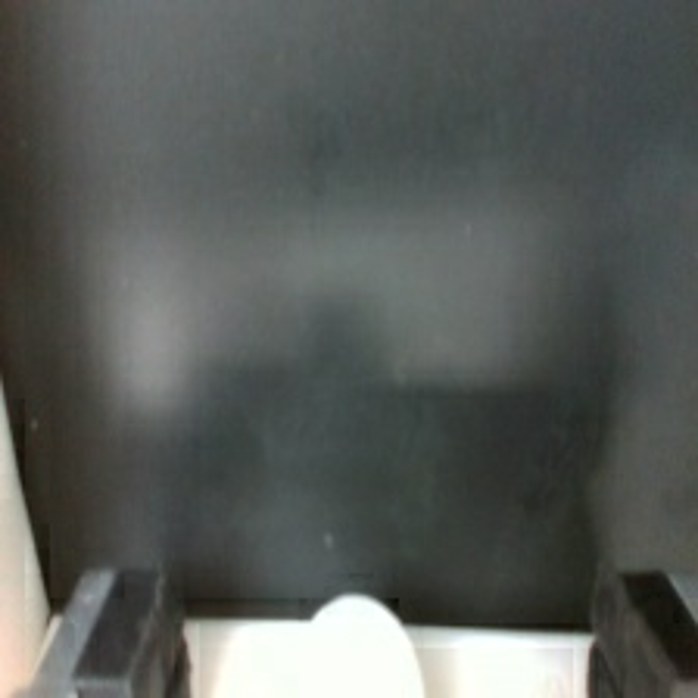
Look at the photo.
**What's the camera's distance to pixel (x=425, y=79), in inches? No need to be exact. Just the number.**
3

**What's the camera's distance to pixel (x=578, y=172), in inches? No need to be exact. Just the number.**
3

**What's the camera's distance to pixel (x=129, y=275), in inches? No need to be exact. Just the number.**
3

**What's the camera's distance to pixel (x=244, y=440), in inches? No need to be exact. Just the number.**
3

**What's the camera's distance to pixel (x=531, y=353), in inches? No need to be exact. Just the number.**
3

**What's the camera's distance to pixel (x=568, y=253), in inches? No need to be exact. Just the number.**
3

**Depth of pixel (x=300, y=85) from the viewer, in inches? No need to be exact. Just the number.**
3

